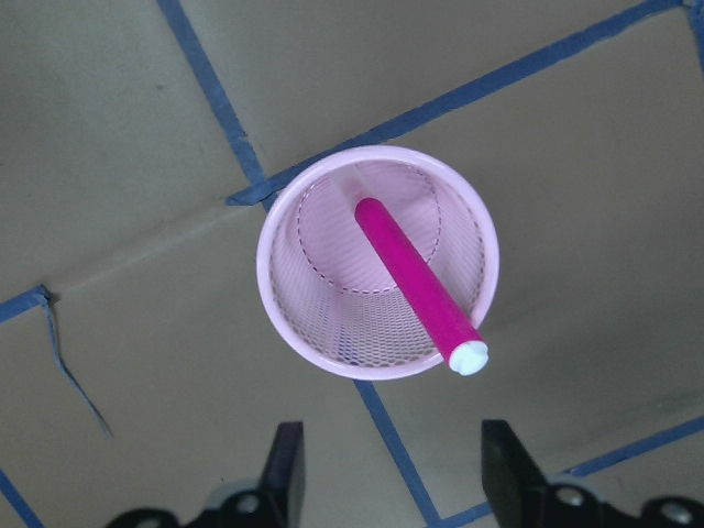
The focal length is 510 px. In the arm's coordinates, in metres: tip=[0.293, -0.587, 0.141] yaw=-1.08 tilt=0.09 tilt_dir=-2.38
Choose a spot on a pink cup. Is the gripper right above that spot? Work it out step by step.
Pink cup: pixel (336, 305)
Spot straight below the gripper: (381, 388)
Gap right in the image: about -0.018 m
Gap up in the image: about 0.017 m
Image right, in the arm's axes = (cos(yaw), sin(yaw)) = (cos(-1.08), sin(-1.08)) = (0.471, -0.882)
Image up, in the arm's axes = (-sin(yaw), cos(yaw)) = (0.882, 0.471)
Move = gap right * image right + gap up * image up = -0.018 * (0.471, -0.882) + 0.017 * (0.882, 0.471) = (0.007, 0.024) m
New position = tip + move = (0.293, -0.587) + (0.007, 0.024) = (0.300, -0.563) m
Length of the move = sqrt(0.007^2 + 0.024^2) = 0.025 m
Lined up (within 0.02 m)? 0.025 >= 0.02, so no
